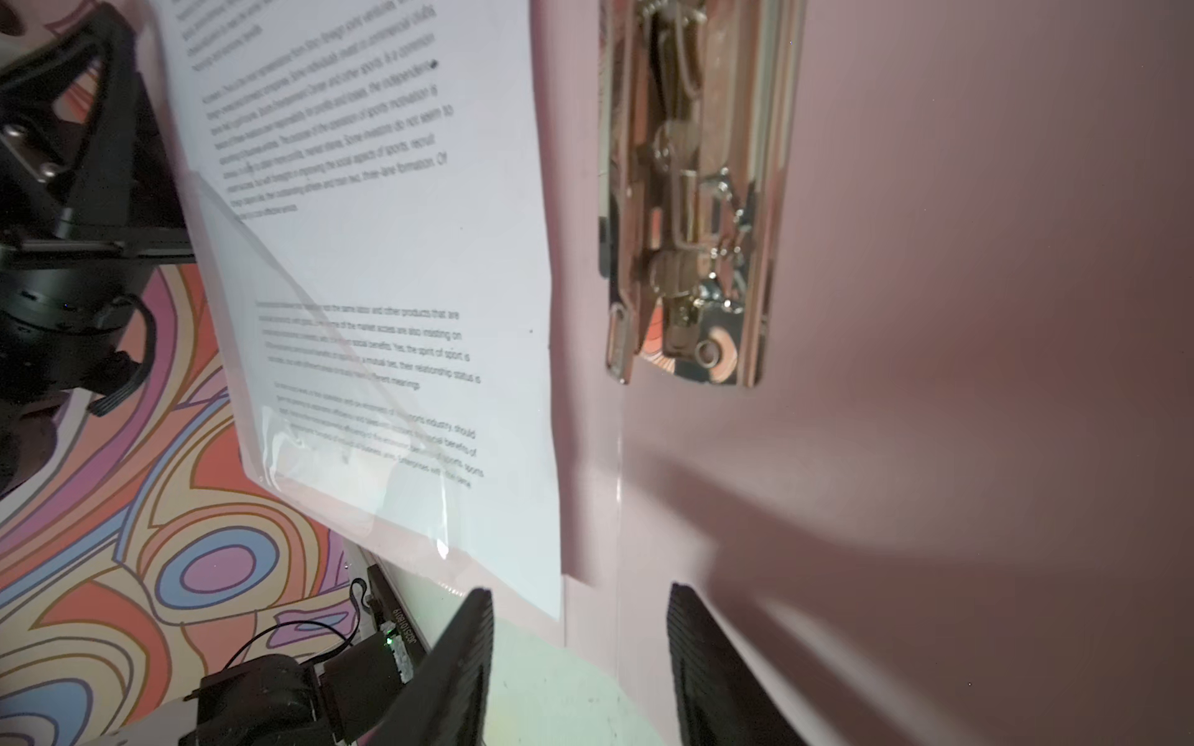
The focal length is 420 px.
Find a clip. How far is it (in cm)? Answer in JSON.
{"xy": [698, 71], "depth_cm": 6.8}
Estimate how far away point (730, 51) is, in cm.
6.4
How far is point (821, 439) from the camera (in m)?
0.07
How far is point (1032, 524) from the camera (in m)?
0.05
